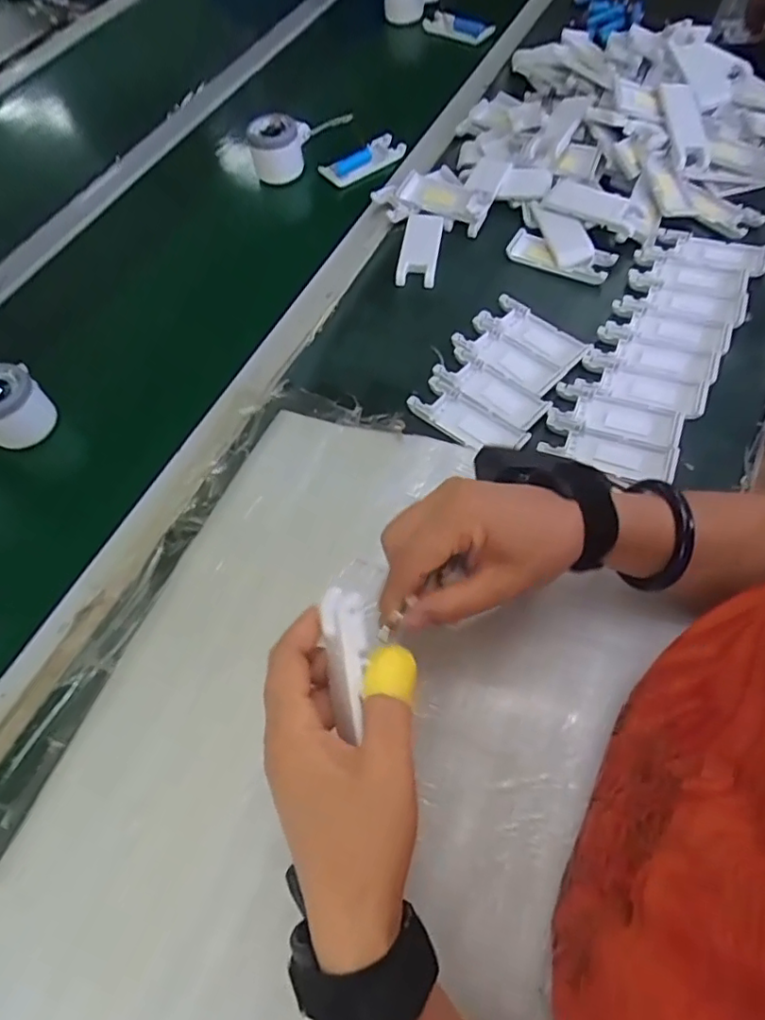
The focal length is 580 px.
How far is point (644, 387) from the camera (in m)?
0.495
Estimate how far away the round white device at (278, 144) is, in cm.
67.8
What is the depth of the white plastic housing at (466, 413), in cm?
50.1
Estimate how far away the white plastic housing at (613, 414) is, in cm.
48.9
